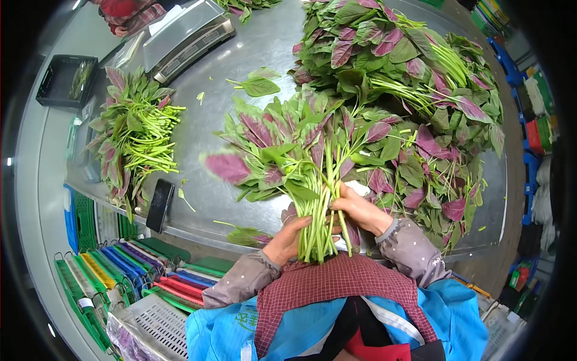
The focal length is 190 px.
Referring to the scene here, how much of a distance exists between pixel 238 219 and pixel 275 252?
167 mm

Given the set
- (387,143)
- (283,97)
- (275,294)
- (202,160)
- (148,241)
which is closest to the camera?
(275,294)

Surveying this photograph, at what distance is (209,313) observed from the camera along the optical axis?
0.242 m

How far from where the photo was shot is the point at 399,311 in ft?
0.507

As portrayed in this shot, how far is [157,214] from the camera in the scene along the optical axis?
0.471 meters

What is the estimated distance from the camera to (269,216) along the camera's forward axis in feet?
1.497

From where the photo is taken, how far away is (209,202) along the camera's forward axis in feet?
1.590

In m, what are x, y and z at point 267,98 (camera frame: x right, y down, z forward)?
(-0.042, -0.235, 0.467)

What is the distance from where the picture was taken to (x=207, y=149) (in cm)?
48.5

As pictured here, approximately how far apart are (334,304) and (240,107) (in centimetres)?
39.2

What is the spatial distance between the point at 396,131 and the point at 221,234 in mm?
518

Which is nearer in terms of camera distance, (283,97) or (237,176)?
(237,176)

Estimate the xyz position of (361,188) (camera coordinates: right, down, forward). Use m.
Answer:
(0.193, 0.010, 0.422)

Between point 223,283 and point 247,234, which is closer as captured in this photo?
point 223,283

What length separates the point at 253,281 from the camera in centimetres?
30.6

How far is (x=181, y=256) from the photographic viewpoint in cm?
121.0

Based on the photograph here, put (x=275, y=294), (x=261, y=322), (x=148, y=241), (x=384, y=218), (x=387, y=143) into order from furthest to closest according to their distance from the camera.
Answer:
(x=148, y=241), (x=387, y=143), (x=384, y=218), (x=275, y=294), (x=261, y=322)

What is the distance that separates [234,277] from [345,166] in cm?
30.0

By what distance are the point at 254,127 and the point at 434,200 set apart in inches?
17.71

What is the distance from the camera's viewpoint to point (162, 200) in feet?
1.579

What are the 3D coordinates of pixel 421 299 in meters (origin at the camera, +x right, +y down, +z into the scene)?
(0.218, 0.179, 0.184)

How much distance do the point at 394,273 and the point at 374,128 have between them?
0.976 ft

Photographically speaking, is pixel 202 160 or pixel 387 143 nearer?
pixel 202 160
